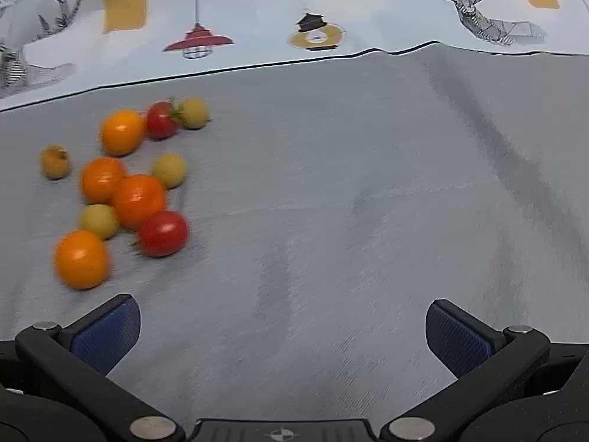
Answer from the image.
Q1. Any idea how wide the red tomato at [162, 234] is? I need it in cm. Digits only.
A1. 3.4

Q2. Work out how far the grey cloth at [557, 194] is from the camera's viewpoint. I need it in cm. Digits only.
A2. 29.5

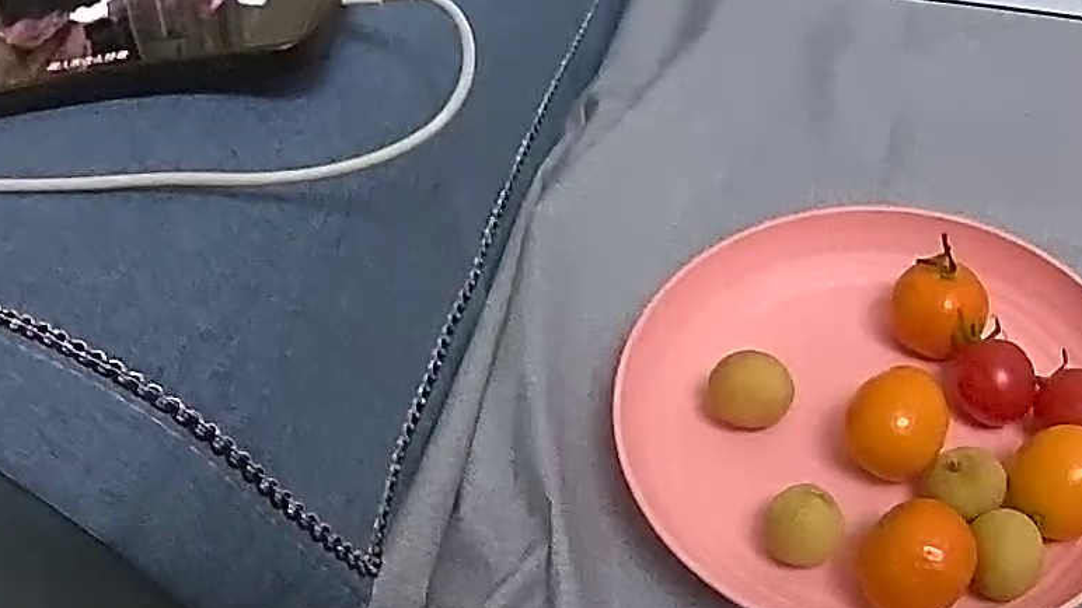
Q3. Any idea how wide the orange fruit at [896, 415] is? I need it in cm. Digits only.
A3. 3.5

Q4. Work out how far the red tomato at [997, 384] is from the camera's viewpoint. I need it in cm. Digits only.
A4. 35.2

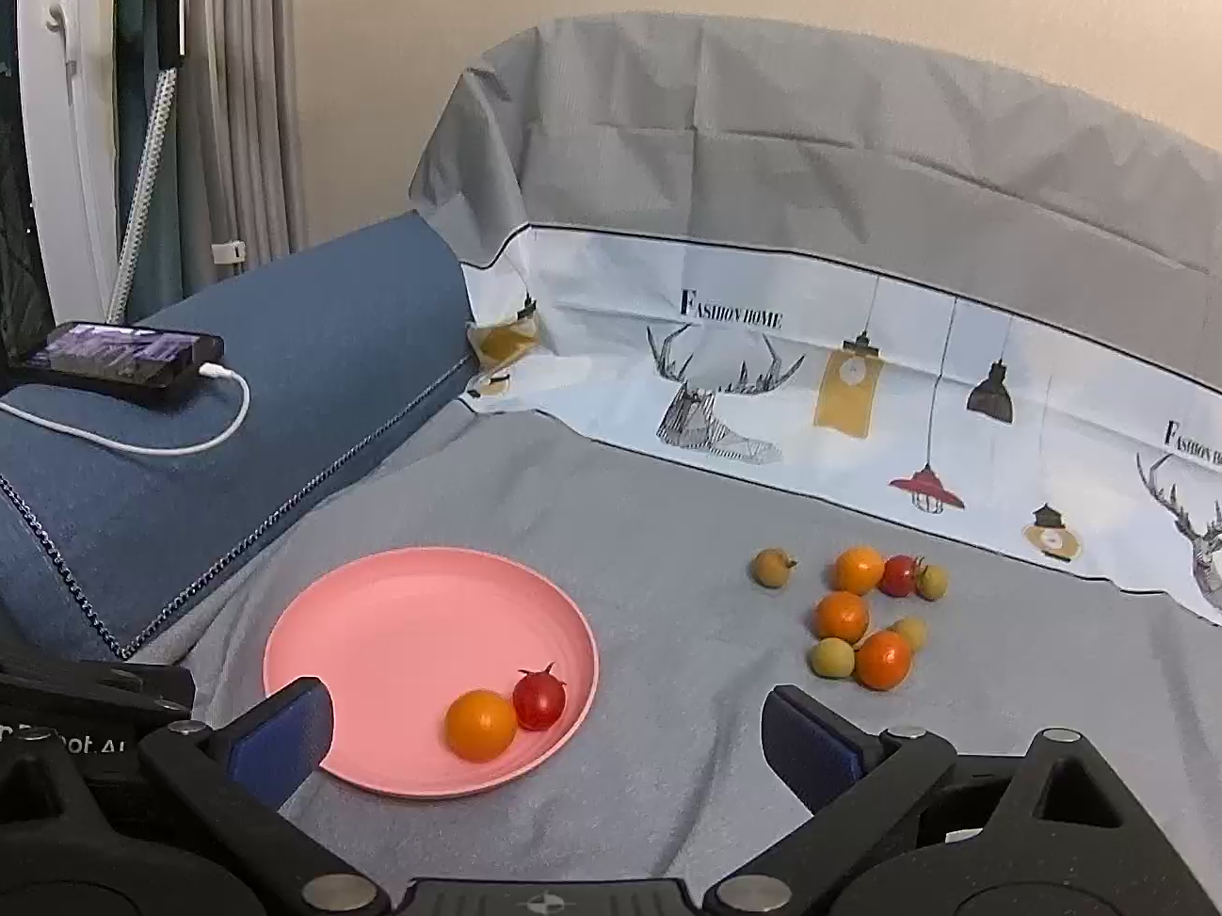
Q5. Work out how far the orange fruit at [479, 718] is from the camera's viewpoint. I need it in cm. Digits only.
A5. 36.0

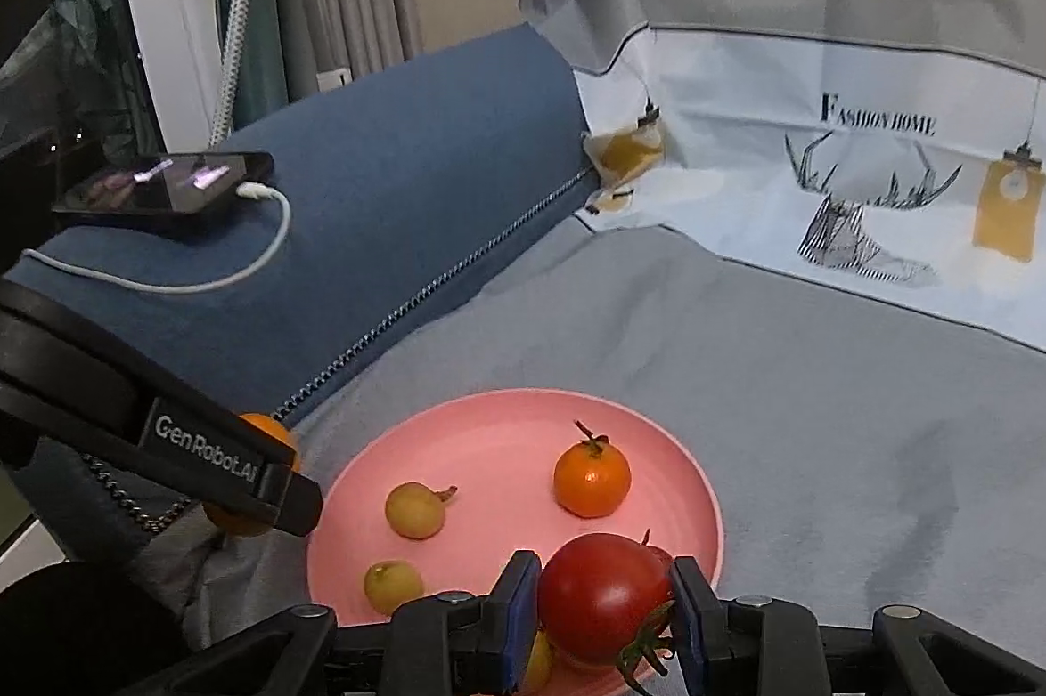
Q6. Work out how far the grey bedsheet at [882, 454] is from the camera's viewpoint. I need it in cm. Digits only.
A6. 36.6

